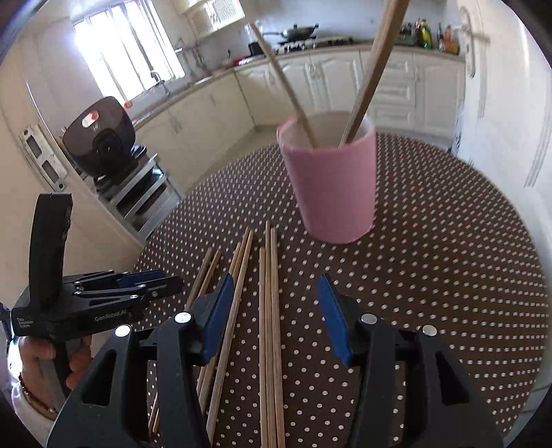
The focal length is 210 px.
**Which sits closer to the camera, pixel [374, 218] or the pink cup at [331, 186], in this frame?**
The pink cup at [331, 186]

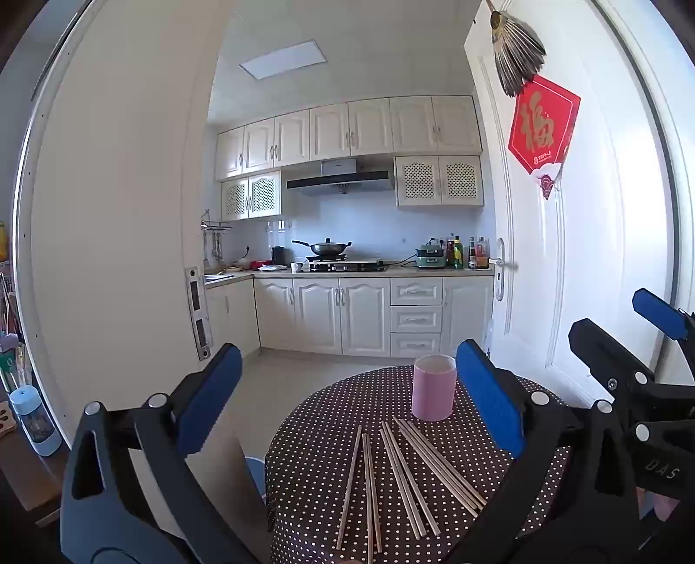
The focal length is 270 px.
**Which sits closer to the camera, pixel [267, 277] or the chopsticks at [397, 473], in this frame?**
The chopsticks at [397, 473]

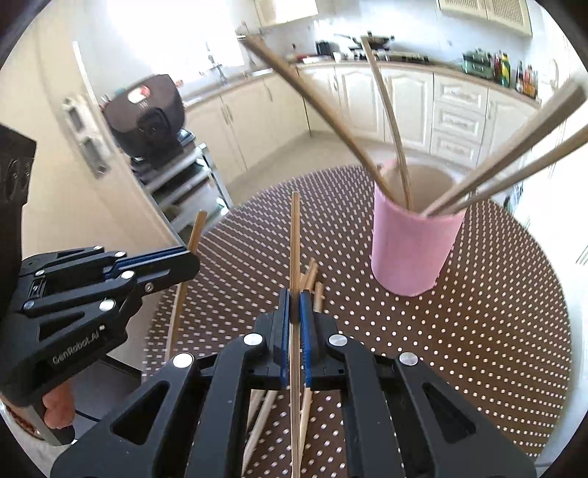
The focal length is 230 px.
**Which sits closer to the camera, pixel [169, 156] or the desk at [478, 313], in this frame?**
The desk at [478, 313]

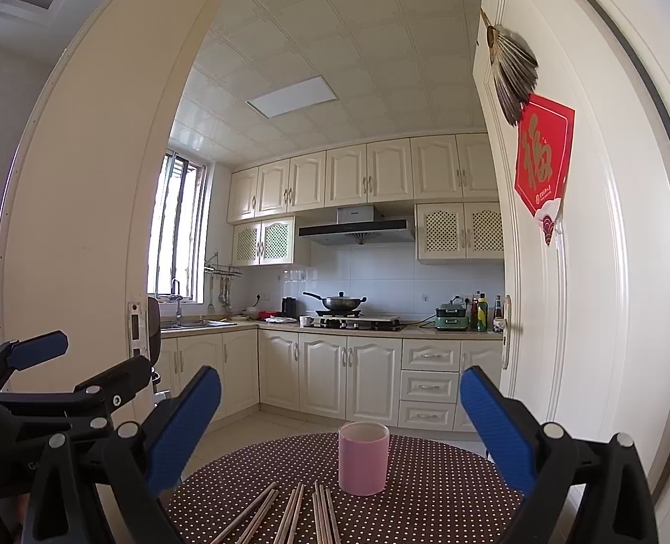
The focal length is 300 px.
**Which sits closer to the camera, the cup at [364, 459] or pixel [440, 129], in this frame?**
The cup at [364, 459]

